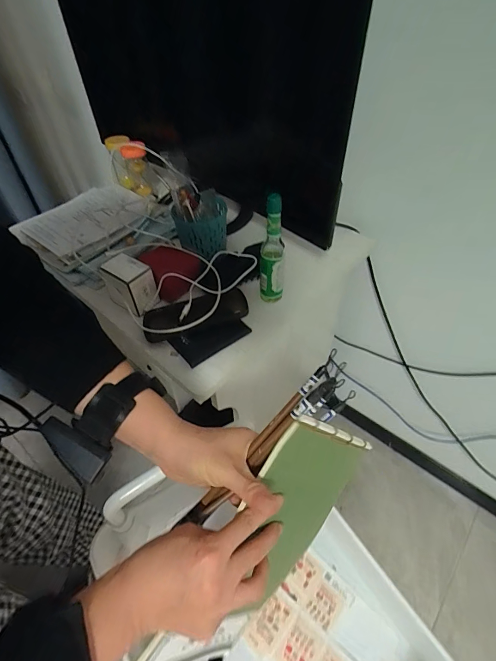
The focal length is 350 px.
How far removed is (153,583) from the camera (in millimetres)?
266

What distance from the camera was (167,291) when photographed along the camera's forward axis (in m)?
0.619

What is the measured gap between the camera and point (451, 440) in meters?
0.940

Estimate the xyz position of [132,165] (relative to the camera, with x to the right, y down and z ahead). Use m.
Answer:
(-0.266, -0.378, 0.814)

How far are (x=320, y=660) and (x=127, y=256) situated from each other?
2.006ft

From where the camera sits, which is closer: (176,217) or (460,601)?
(176,217)

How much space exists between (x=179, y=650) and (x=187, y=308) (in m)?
0.418

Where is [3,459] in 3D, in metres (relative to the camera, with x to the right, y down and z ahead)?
(-0.416, 0.221, 0.603)

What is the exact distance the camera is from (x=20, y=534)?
0.632 m

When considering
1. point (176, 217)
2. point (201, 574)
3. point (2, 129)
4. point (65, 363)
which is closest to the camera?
point (201, 574)

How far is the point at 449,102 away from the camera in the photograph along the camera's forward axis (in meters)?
0.336

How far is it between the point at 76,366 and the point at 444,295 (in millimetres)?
746

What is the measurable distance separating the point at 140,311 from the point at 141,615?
17.12 inches

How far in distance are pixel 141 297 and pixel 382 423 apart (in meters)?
0.908

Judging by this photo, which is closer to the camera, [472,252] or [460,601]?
[472,252]

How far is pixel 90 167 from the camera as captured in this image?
105.9 centimetres

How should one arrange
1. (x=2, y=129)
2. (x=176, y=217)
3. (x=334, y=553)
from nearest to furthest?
1. (x=334, y=553)
2. (x=176, y=217)
3. (x=2, y=129)

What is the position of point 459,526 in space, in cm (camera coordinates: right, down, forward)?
(63.6, 58.9, 106.4)

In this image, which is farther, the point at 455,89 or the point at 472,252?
the point at 472,252

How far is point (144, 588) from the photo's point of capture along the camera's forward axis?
26.5cm

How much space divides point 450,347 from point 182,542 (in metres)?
0.785

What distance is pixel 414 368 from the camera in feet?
2.973

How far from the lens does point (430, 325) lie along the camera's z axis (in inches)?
33.16
